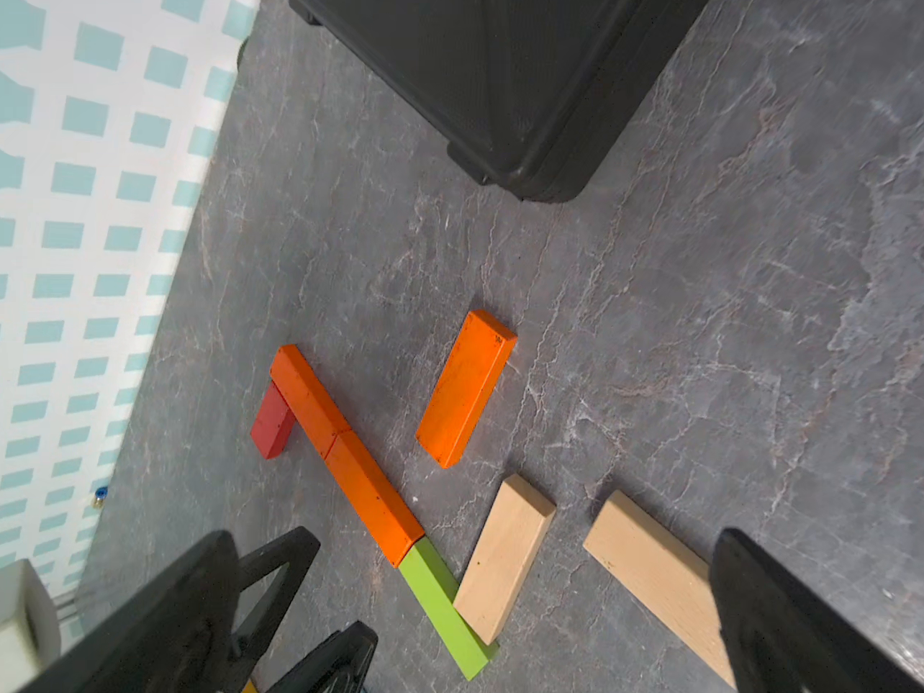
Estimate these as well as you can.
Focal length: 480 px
what sideways move puts the gripper in line with the red block at column 272, row 431, in centimeters?
Answer: left 17.4
